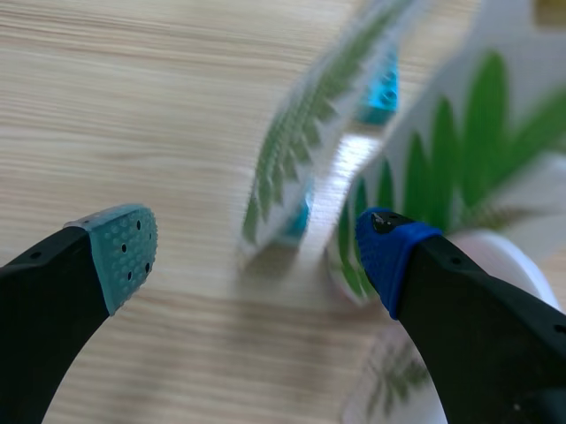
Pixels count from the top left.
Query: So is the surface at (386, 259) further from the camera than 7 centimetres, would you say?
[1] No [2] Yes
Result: [2]
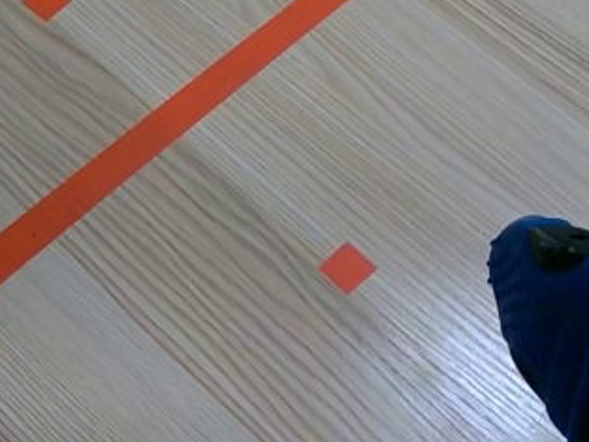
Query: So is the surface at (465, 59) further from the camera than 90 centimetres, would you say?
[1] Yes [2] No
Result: [2]
